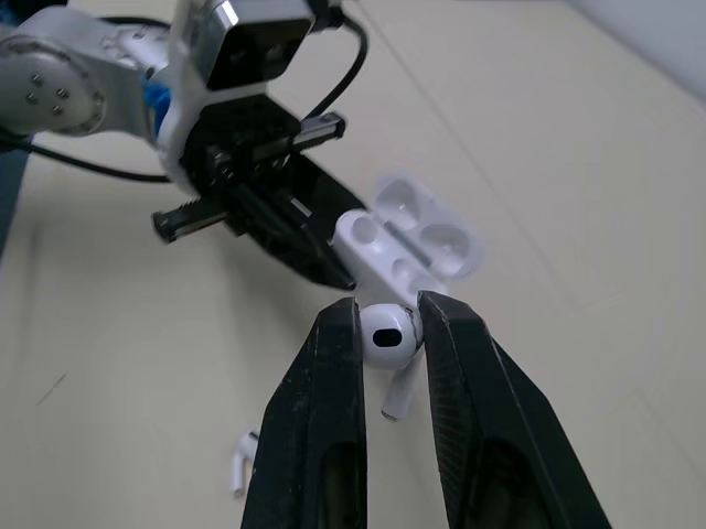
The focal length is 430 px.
How far off is the surface at column 23, row 25 from whoever took this picture (cm)?

20.5 cm.

distance from the surface at column 146, row 123 to the surface at column 334, row 137 (cm)?

About 9.7 cm, straight-line.

Relative to the camera, is the surface at column 21, row 298 farther off than the surface at column 334, row 137? (yes/no)

Yes

Can you tell how much farther the camera is from the surface at column 246, row 322 than from the surface at column 146, row 123 (cm)?

Just about 6.3 cm.

How long would a straight line from the surface at column 23, row 25 to the surface at column 246, row 322 be (cm)?

The distance is about 19.2 cm.

